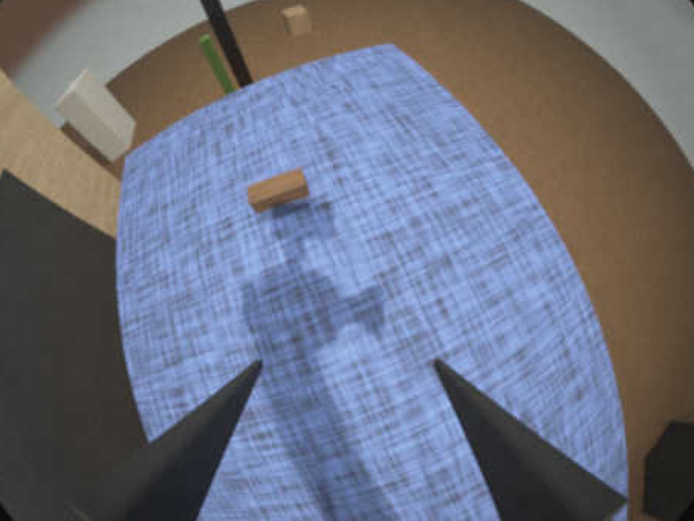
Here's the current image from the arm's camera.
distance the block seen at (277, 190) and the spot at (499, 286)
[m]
About 0.244 meters.
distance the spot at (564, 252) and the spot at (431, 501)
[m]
About 0.301 meters.
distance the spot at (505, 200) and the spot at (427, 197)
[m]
About 0.095 meters.
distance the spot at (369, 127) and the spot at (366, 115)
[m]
About 0.025 meters.
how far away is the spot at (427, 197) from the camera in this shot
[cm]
About 26.7 centimeters.
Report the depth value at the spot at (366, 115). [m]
About 0.312 meters.
